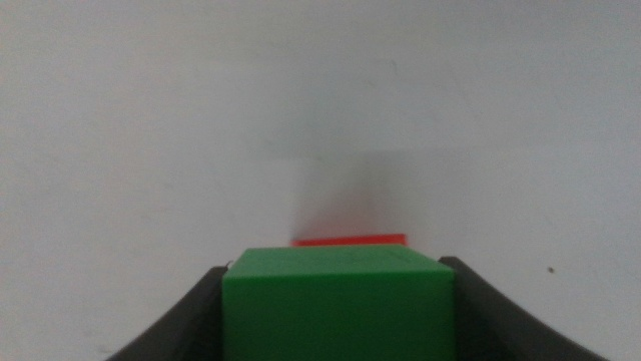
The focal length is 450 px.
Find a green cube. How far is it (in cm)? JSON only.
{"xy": [344, 302], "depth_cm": 10.1}
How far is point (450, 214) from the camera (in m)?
0.26
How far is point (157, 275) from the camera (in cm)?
23.4
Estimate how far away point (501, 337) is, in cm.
8.0
